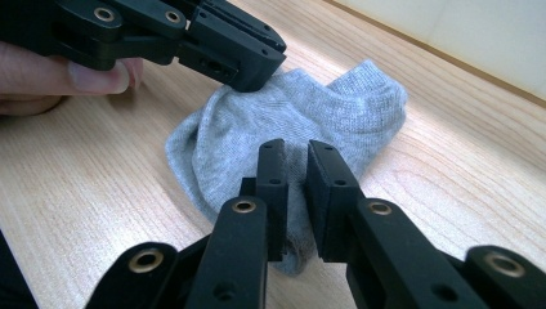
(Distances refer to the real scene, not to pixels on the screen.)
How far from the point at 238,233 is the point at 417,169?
10.0 centimetres

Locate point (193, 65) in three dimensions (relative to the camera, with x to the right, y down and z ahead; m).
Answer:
(-0.031, -0.035, 0.109)

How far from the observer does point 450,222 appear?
0.373 feet

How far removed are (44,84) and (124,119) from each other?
0.165ft

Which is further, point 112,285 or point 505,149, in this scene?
point 505,149

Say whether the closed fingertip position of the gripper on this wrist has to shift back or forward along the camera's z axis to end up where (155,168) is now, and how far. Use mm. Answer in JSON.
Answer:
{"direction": "forward", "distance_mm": 19}

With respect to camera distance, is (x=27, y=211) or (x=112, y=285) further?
(x=27, y=211)

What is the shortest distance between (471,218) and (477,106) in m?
0.06

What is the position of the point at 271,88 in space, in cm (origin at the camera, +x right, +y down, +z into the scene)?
(-0.1, -2.7, 11.6)

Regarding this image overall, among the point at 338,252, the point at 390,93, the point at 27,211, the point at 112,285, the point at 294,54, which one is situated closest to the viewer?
the point at 112,285

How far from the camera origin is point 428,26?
0.15 meters

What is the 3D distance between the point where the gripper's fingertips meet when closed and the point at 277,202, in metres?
0.04

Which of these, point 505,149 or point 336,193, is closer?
point 336,193

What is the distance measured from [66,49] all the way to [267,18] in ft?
0.43

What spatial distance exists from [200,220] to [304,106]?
2.48 inches

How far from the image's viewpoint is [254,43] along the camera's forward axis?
0.367 feet

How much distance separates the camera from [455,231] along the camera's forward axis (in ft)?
0.37

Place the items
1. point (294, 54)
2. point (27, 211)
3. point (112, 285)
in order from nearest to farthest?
1. point (112, 285)
2. point (27, 211)
3. point (294, 54)

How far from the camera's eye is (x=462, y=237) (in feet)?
0.36

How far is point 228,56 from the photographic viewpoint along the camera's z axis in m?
0.11

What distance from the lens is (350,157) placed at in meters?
0.10

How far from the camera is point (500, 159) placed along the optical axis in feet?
0.42

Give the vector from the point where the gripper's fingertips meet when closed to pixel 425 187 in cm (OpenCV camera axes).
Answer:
(5.8, 0.8, 0.9)

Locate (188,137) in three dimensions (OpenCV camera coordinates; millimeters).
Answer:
(-33, -7, 110)

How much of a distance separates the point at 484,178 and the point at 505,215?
1.7 cm

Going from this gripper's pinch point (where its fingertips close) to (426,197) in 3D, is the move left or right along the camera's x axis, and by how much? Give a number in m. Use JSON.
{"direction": "right", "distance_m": 0.057}

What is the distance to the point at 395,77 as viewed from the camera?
15.5cm
